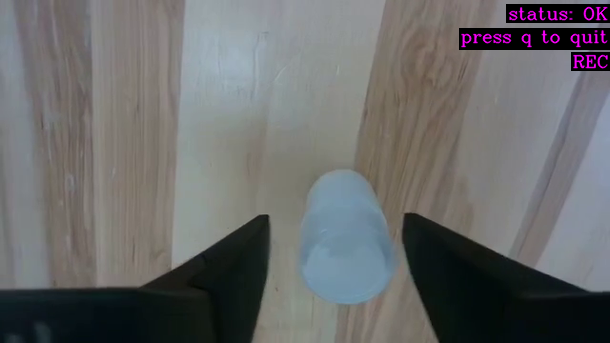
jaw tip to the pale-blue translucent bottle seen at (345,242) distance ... 0.7 inches
